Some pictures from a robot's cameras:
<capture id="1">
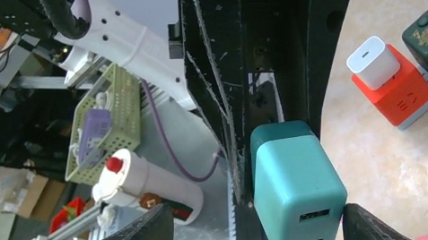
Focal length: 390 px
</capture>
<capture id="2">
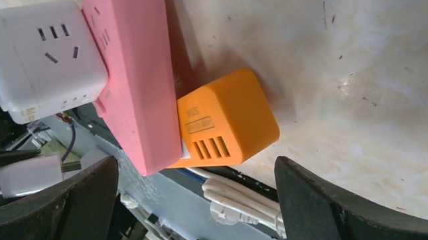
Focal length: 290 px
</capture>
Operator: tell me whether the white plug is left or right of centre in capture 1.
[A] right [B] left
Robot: A
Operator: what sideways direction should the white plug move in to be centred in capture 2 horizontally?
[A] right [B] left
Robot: A
